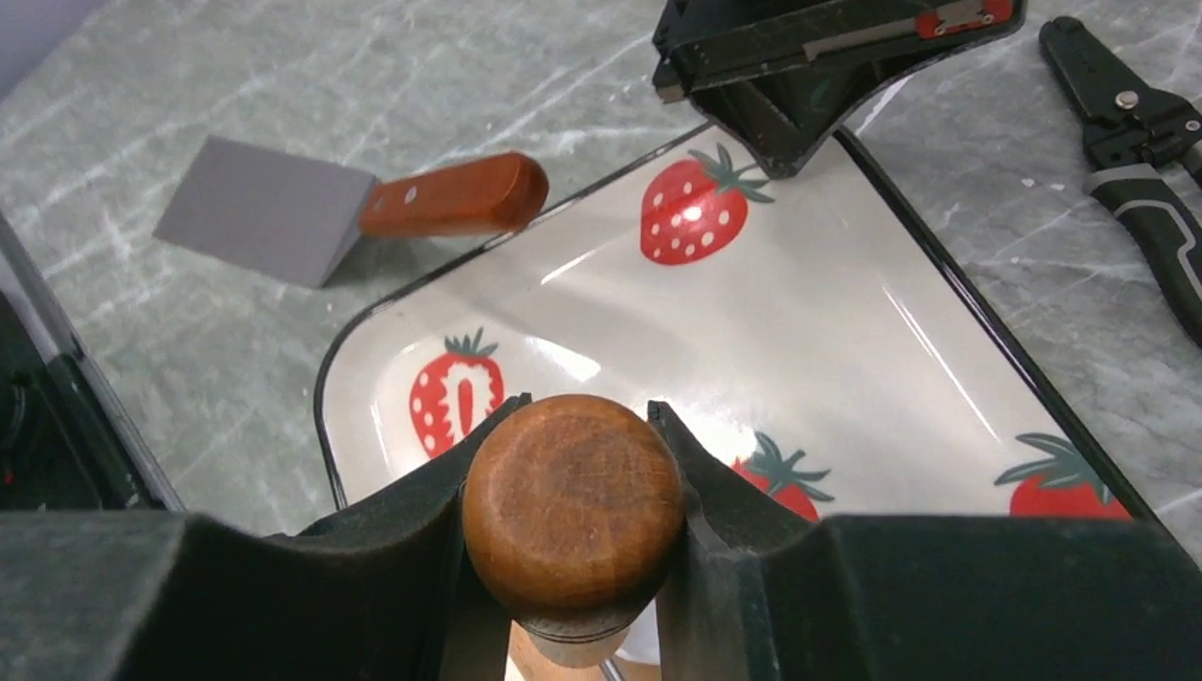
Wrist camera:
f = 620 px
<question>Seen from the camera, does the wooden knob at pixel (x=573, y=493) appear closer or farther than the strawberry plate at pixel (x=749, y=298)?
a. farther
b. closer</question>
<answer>b. closer</answer>
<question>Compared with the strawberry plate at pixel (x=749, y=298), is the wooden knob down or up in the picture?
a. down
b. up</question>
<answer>a. down</answer>
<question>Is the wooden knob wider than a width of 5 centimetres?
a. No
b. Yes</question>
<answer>a. No</answer>
